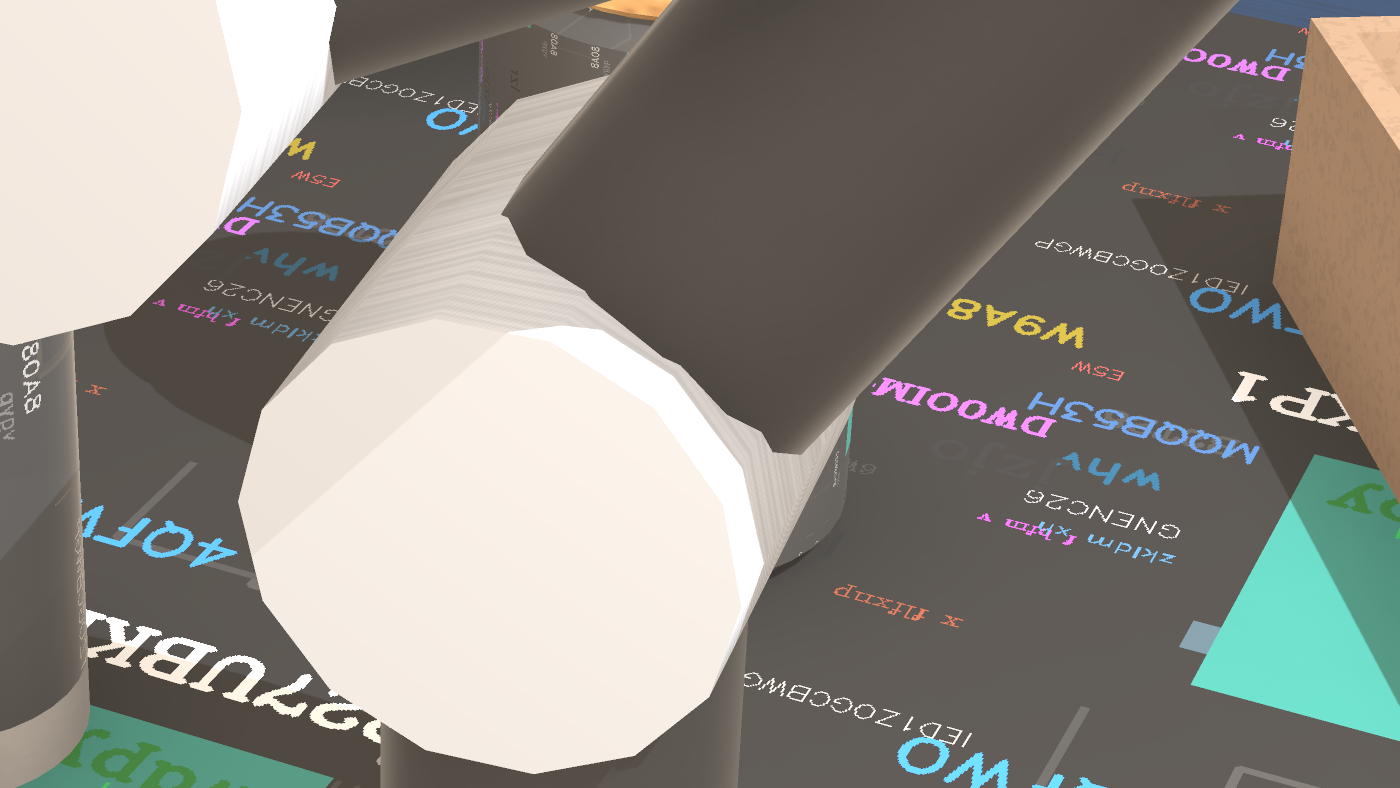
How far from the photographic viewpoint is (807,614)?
0.823 metres

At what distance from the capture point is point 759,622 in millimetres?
820

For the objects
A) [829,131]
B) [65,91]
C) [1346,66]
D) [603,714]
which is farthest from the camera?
[1346,66]

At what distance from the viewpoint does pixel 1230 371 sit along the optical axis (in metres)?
0.923

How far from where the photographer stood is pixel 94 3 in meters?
0.443

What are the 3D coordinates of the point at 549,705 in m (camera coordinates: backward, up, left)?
(-0.574, -0.048, 0.023)

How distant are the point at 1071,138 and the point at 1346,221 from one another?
1.272 feet

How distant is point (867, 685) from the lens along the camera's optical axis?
31.55 inches

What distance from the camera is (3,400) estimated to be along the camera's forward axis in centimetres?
71.2

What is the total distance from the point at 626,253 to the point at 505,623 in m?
0.062

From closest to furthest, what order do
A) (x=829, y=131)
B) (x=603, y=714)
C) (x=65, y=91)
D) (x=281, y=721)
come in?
(x=65, y=91)
(x=829, y=131)
(x=603, y=714)
(x=281, y=721)

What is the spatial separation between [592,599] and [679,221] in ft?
0.199

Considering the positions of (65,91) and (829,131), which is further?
(829,131)

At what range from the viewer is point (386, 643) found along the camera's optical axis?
577 mm

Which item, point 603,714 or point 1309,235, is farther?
point 1309,235

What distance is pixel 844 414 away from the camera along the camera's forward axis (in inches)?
24.38

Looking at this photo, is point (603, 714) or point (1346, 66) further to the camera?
point (1346, 66)

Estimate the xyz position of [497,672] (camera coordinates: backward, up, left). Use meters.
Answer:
(-0.574, -0.043, 0.031)

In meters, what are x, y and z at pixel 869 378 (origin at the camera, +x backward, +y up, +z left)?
(-0.571, 0.002, -0.026)

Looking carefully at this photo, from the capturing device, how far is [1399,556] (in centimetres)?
85.5

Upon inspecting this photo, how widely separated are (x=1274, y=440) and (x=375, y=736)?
0.244 m

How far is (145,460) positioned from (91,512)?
0.081ft

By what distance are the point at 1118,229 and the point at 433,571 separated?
0.448 metres
